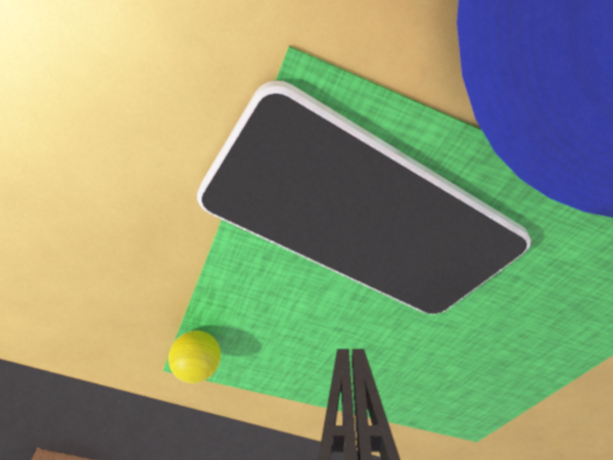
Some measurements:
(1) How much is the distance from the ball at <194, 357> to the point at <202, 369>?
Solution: Around 9 mm
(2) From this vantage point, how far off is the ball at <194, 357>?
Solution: Around 270 mm
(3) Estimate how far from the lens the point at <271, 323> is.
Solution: Around 286 mm
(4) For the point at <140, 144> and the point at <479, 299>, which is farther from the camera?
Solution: The point at <479, 299>
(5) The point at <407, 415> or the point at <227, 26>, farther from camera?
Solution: The point at <407, 415>
